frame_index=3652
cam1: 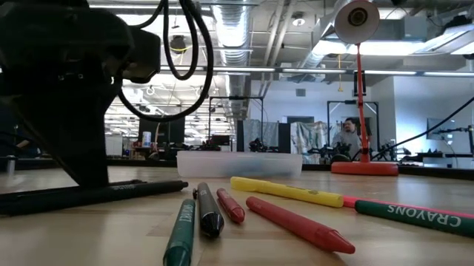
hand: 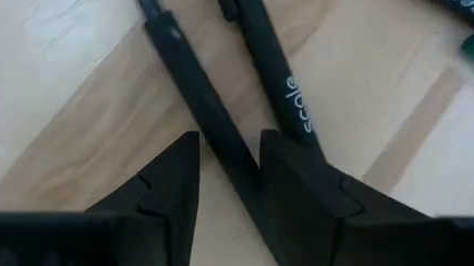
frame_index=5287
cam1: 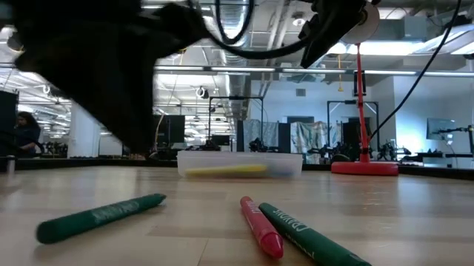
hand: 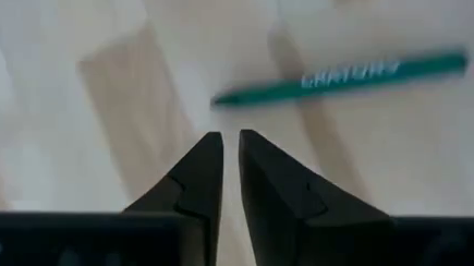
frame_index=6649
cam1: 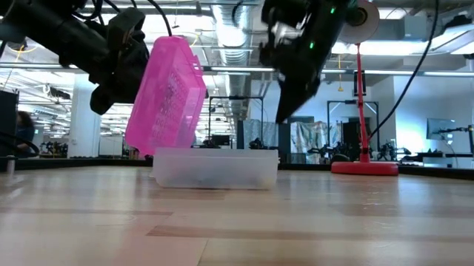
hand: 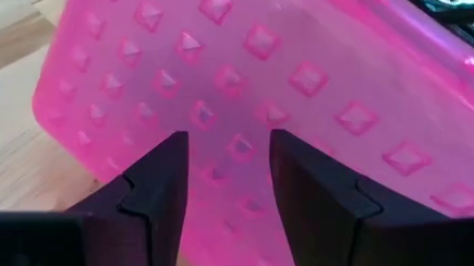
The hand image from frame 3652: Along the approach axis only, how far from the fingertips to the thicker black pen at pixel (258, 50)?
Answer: 0.8 cm
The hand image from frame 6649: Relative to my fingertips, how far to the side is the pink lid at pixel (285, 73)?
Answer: right by 2.0 cm
